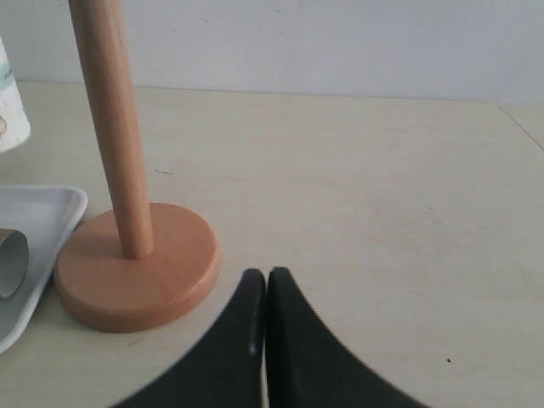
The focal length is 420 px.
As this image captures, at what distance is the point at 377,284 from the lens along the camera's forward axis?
35.0 cm

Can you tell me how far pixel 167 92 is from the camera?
659 mm

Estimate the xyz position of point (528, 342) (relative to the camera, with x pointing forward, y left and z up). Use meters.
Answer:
(0.309, -0.188, -0.114)

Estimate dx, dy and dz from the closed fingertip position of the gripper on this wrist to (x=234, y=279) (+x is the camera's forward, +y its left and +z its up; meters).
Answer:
(0.228, 0.030, -0.045)

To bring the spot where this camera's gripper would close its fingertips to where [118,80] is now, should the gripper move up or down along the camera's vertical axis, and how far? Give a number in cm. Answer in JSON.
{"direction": "up", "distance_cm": 9.6}

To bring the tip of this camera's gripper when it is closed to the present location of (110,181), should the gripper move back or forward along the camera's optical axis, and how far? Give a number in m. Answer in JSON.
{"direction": "forward", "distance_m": 0.174}

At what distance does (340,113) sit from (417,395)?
0.420 m

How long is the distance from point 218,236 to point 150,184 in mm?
114

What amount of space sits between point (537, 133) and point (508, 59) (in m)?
0.119

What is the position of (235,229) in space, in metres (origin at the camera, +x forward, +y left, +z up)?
(0.400, 0.034, -0.041)

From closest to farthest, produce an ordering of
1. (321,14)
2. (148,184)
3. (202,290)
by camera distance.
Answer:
(202,290) < (148,184) < (321,14)

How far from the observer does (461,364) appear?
0.293m

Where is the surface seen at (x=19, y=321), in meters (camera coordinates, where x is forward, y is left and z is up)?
(0.300, 0.179, -0.096)

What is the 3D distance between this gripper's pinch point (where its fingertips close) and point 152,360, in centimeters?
20.4

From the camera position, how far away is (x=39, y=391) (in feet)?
0.878

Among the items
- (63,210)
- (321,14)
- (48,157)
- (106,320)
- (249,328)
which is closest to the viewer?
(249,328)

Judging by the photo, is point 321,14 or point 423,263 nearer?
point 423,263

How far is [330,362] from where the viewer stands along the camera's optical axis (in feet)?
0.237

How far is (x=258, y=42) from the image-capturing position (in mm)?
622

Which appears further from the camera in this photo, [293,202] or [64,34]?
[64,34]

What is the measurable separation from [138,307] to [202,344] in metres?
0.244

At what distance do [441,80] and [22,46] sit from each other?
63.5cm

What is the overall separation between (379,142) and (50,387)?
43.9 centimetres

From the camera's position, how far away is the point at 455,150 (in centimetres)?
53.6

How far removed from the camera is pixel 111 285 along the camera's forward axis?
0.315 meters

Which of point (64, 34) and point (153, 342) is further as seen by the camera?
point (64, 34)

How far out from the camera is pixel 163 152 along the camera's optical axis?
1.677ft
